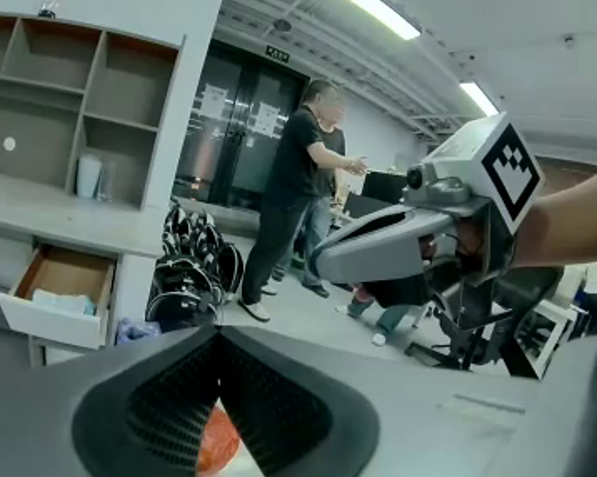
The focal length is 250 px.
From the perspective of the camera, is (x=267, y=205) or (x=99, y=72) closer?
(x=99, y=72)

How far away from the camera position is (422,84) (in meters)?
3.400

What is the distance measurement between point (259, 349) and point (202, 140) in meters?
3.653

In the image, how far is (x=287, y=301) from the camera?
2.171m

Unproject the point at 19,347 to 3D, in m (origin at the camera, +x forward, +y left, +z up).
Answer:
(0.470, 0.850, -0.408)

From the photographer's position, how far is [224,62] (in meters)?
2.989

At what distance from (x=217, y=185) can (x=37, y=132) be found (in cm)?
304.0

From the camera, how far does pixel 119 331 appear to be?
0.814 metres

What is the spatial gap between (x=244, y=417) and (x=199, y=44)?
41.37 inches

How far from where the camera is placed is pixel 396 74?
3.206 meters

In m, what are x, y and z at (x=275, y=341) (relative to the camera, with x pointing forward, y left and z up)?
(0.101, 0.008, -0.042)

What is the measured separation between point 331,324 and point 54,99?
7.199 feet

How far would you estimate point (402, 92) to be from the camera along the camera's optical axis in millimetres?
3826

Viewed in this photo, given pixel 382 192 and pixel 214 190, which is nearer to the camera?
pixel 382 192

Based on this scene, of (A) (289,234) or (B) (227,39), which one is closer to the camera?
(A) (289,234)

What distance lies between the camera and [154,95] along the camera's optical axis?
690 mm

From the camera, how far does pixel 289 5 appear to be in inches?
82.80

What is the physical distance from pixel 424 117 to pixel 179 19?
4.801m

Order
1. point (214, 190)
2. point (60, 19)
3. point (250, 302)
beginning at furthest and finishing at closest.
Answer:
point (214, 190), point (250, 302), point (60, 19)

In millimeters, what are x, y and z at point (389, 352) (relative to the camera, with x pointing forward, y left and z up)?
(1918, -709, -855)

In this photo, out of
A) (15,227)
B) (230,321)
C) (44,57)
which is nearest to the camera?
(15,227)

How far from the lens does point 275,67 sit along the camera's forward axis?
3.381m

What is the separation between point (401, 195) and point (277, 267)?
53.55 inches
